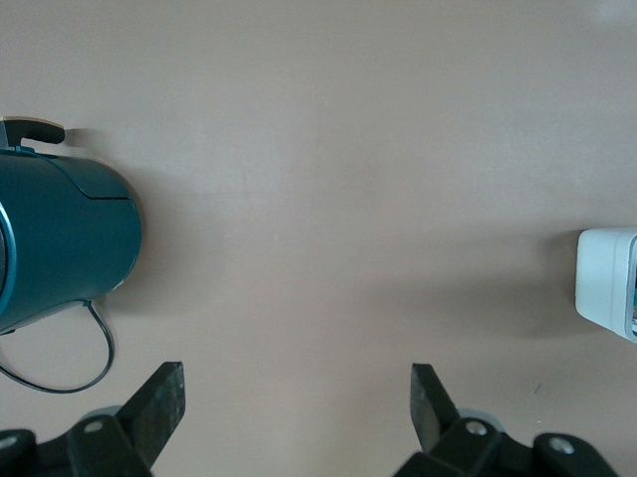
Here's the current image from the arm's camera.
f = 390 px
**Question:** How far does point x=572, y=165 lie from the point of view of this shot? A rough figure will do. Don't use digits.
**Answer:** Fifty-nine centimetres.

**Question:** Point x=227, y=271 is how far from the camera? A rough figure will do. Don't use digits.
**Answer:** Sixty-three centimetres.

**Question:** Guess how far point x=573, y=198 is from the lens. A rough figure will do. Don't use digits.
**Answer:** Sixty centimetres.

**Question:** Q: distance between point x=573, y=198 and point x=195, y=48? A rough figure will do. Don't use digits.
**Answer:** Sixty-three centimetres.

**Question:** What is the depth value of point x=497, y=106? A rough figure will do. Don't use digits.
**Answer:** Fifty-nine centimetres.

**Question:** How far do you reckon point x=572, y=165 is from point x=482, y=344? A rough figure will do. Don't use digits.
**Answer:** Thirty-two centimetres.

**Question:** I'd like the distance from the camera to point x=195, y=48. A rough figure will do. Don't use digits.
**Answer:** Fifty-nine centimetres.

